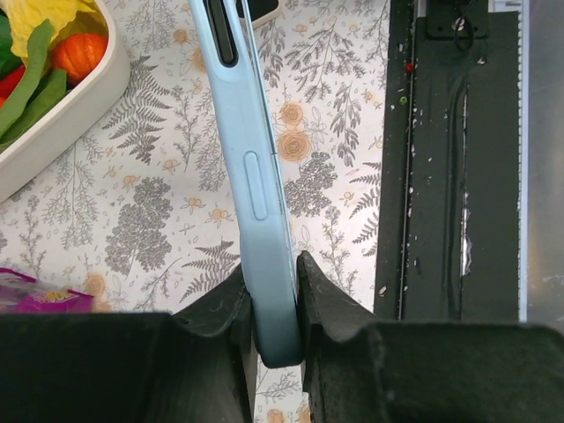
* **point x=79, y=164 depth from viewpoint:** 46 cm.
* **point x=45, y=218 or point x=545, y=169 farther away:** Point x=45, y=218.
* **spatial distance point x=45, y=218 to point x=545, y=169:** 62 cm.
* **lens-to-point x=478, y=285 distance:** 38 cm.
